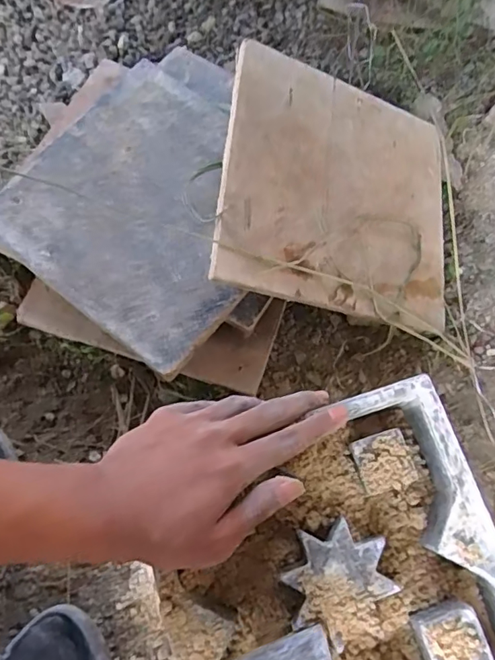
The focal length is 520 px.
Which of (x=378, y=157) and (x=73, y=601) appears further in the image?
(x=378, y=157)

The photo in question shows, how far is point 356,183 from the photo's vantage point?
51.1 centimetres

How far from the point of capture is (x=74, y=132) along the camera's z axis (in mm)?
526

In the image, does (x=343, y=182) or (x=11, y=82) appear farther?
(x=11, y=82)

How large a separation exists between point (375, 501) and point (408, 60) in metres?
0.520

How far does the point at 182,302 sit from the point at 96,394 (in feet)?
0.458

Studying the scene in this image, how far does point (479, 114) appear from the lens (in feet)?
1.981

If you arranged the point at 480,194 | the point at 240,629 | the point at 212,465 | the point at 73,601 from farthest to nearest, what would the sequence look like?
1. the point at 480,194
2. the point at 73,601
3. the point at 240,629
4. the point at 212,465

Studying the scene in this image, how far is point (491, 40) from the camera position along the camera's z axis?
24.60 inches

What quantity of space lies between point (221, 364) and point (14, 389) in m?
0.212

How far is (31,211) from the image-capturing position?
0.500m

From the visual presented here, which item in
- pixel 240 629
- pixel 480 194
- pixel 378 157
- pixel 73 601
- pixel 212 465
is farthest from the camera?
pixel 480 194

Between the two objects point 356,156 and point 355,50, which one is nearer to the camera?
point 356,156

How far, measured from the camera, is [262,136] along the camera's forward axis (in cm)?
47.2

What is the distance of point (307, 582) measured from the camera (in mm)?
351

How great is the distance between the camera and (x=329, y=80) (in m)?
0.525

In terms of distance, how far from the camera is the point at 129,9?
641 mm

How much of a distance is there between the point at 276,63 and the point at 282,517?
407 mm

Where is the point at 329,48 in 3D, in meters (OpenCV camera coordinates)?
(0.103, -0.353, 0.639)

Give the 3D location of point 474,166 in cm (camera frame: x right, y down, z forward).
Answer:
(26.4, -19.1, 59.2)

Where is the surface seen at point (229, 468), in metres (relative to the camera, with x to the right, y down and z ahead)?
(-0.011, 0.087, 0.335)

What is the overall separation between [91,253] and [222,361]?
0.158m

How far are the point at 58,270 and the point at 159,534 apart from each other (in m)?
0.268
